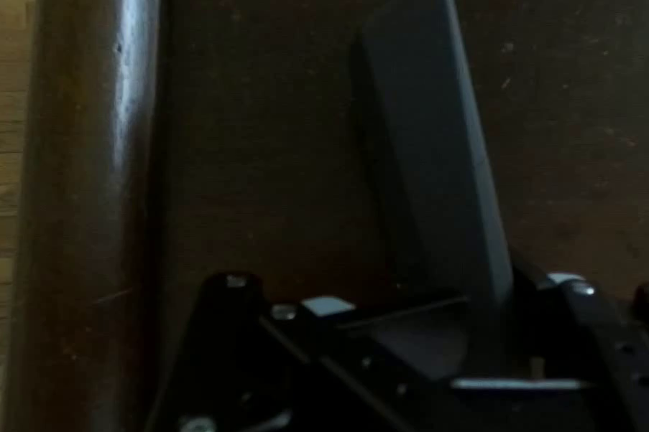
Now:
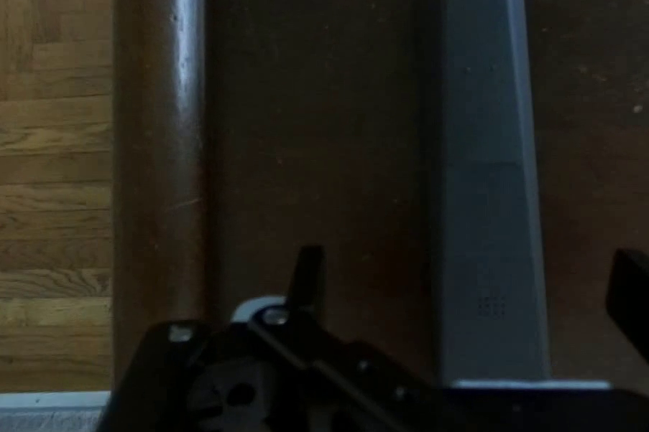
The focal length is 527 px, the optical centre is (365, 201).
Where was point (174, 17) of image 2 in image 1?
[117, 48]
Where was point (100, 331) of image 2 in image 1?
out of view
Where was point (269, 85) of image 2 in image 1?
[238, 138]
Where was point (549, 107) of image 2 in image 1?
[575, 173]
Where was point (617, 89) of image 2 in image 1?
[647, 154]
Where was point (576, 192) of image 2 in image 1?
[611, 273]
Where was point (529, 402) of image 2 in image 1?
on the gripper
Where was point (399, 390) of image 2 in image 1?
on the gripper
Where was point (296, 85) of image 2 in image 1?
[272, 139]
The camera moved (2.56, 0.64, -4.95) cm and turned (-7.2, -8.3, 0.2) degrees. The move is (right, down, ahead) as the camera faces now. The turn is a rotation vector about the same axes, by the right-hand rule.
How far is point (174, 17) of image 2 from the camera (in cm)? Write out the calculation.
In image 1: (117, 48)
Lens distortion: small
Corrected for the turn = (117, 48) rotated by (7.2, 8.3, -0.2) degrees = (196, -15)
Shift in y = -15 - 17 = -32 px
Pixels from centre = -15 - 201 = -216 px
Depth = (focal length * move down - pixels from centre * move ahead) / shift = (527 * 0.64 - (-216) * (-4.95)) / (-32) = (337.28 - 1069.2) / (-32) = -731.92 / (-32) = 22.9 cm
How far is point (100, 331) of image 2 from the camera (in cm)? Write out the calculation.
In image 1: out of view, so can't triangulate
Depth by eye ≈ 96.0 cm
